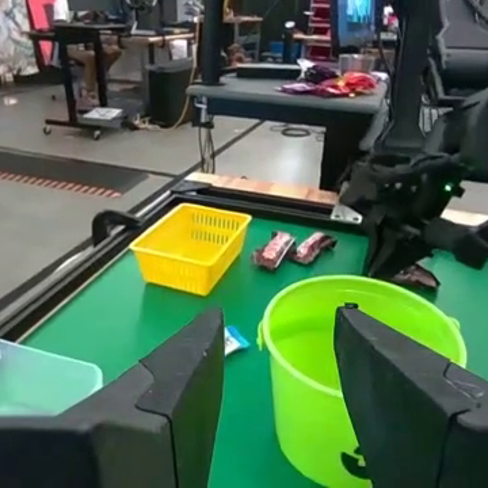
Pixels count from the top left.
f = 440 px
Before approaching the lime-green bucket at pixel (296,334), the arm must first move 0.038 metres right and 0.148 metres down.
The fingertips would come level with the lime-green bucket after a forward move of 0.242 metres.
